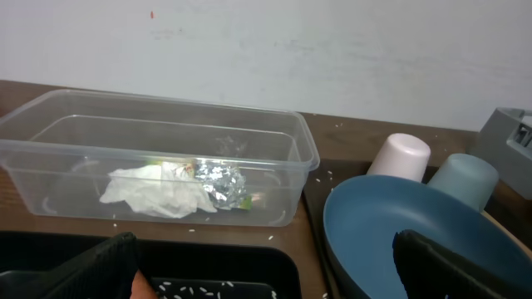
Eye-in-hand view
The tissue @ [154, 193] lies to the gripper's left.
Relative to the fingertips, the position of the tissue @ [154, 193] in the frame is higher.
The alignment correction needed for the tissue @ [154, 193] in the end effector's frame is 114 millimetres left and 86 millimetres down.
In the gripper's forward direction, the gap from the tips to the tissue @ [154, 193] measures 154 millimetres.
